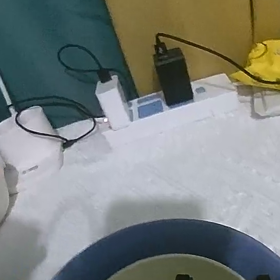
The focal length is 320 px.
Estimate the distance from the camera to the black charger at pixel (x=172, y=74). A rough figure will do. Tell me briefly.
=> 39cm from the camera.
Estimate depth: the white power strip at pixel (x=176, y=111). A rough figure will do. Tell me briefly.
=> Close to 41cm.
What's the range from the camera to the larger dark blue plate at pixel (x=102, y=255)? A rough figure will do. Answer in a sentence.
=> It's about 19cm away.
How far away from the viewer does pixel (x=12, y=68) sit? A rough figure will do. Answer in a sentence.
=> Pixel (x=12, y=68) sits about 44cm away.
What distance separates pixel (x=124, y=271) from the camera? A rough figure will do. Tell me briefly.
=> 17cm from the camera.
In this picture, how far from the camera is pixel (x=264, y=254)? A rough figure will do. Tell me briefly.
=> Around 15cm.
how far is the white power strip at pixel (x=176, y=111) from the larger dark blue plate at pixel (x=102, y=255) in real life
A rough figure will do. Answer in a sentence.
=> I'd say 25cm.
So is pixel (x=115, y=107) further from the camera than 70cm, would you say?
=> no
